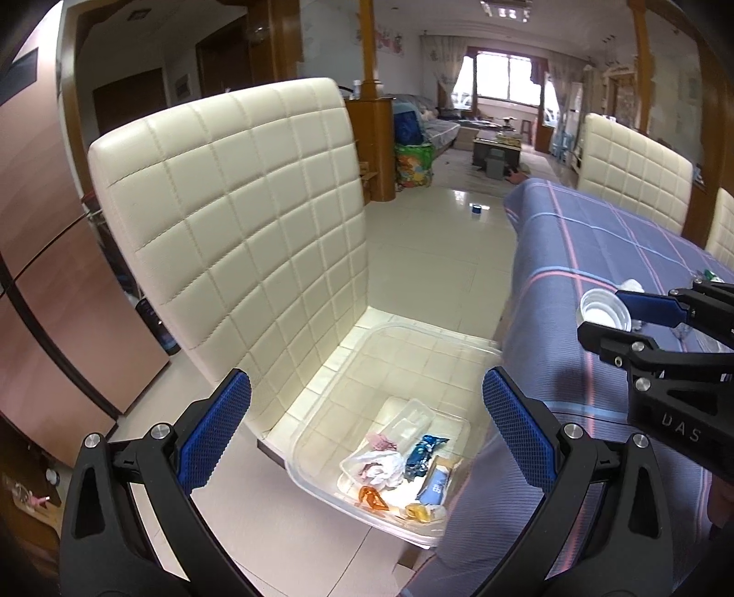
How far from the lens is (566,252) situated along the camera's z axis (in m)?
0.28

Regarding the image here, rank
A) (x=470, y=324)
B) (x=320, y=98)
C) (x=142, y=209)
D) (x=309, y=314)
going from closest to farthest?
(x=142, y=209) → (x=320, y=98) → (x=309, y=314) → (x=470, y=324)

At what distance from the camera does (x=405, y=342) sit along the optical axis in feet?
1.39

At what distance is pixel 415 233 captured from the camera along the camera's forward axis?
72.44 inches

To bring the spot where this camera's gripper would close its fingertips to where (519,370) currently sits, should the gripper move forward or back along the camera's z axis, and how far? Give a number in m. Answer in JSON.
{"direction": "forward", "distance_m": 0.076}

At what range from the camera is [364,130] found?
1.92 m

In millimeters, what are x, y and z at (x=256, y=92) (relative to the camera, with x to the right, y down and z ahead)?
(-143, -265, 278)

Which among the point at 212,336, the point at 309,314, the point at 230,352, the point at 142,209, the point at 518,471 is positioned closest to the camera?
the point at 518,471

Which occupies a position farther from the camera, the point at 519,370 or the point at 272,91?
the point at 272,91

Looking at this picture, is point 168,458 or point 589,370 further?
point 589,370

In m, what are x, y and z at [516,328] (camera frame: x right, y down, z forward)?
(0.154, 0.034, 0.261)

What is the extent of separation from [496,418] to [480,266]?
62.25 inches

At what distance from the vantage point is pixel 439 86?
441.4cm

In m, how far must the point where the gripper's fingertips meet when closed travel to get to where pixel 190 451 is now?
0.09

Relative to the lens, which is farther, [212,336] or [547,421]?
[212,336]

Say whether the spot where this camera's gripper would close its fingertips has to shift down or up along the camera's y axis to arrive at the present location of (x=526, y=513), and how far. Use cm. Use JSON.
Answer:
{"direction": "down", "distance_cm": 8.6}

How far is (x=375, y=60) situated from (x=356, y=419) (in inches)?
90.33

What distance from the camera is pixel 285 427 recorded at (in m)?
0.45

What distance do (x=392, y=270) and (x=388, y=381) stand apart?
42.98 inches

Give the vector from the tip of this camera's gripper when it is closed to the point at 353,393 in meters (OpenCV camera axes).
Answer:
(-0.018, 0.114, 0.280)

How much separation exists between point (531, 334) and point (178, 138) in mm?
386

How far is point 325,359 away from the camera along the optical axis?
0.56 metres

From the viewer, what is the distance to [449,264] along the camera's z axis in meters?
1.56

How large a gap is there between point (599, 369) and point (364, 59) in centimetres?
233.1

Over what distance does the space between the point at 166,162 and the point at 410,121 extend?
102.92 inches

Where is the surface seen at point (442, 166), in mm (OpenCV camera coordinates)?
(909, -1521, 3031)

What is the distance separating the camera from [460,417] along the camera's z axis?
43.5 cm
